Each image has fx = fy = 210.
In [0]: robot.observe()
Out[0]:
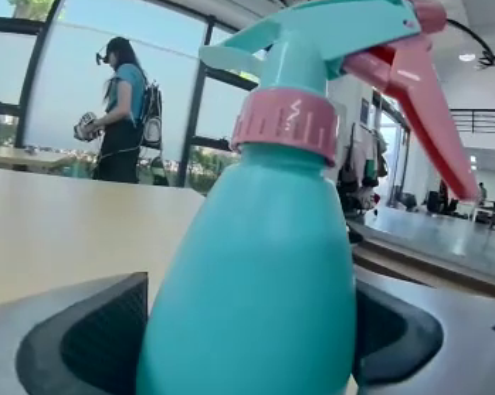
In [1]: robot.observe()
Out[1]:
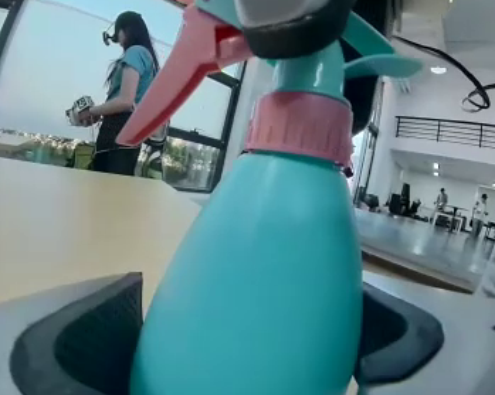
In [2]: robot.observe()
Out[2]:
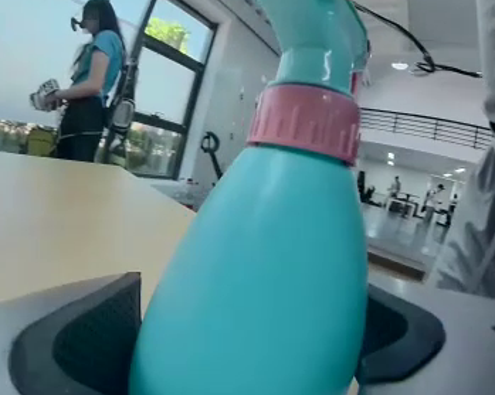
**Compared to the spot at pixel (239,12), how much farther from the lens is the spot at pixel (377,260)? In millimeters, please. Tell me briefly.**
538 mm behind.

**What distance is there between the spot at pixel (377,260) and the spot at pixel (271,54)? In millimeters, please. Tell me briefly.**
Roughly 3479 mm in a straight line.

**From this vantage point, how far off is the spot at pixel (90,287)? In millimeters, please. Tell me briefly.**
Depth: 81 mm.

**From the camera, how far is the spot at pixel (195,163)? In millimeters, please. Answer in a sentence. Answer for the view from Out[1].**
It's 2628 mm away.

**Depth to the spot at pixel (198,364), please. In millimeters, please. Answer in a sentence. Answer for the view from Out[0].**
The spot at pixel (198,364) sits about 71 mm away.

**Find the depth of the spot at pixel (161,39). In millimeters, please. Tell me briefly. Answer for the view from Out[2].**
About 1925 mm from the camera.

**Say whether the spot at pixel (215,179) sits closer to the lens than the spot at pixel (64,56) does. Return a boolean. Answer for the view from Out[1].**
false

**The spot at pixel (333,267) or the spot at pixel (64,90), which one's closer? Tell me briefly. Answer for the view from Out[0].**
Should be the spot at pixel (333,267).

